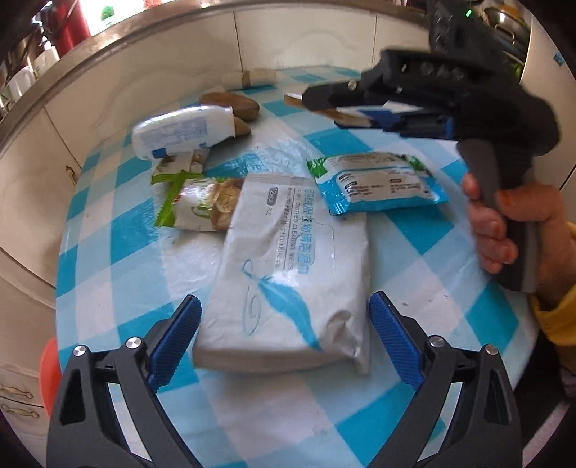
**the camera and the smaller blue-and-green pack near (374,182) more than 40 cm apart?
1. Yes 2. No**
2

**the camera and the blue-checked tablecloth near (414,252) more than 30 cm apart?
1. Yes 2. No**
2

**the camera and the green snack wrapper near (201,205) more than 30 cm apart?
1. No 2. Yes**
1

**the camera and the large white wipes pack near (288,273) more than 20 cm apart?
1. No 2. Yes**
1

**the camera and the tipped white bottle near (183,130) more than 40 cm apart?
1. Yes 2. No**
2

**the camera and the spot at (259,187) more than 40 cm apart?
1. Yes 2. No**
2

